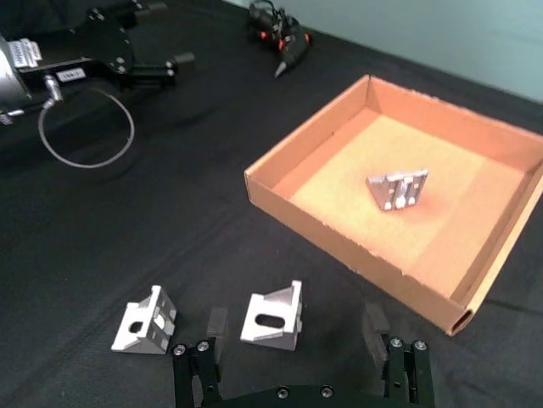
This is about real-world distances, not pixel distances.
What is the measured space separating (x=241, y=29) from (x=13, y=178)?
0.416 meters

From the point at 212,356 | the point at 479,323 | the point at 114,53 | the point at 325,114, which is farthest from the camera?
the point at 325,114

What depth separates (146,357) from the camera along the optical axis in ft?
0.779

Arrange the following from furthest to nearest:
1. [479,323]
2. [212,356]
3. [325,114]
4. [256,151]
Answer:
[256,151] → [325,114] → [479,323] → [212,356]

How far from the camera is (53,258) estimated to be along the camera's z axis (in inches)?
11.64

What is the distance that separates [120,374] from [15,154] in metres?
0.308

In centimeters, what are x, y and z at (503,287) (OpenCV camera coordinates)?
(17.8, 6.3, 25.3)

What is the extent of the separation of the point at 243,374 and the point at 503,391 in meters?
0.167

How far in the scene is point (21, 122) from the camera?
43.1cm

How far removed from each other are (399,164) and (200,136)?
8.80 inches

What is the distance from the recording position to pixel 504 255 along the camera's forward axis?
225 mm

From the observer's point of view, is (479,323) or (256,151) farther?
(256,151)

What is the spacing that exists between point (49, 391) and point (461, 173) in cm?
38.9

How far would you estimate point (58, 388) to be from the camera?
0.229 m

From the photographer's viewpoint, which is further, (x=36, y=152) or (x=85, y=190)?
(x=36, y=152)

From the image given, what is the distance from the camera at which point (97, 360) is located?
23.8 cm

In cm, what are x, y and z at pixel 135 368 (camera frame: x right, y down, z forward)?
(-9.5, 11.5, 23.4)

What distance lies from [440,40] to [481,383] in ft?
2.286

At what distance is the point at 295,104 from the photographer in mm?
424

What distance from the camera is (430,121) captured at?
0.360 m

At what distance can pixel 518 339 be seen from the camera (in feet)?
0.752

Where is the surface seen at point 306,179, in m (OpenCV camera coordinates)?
(0.036, -0.025, 0.335)
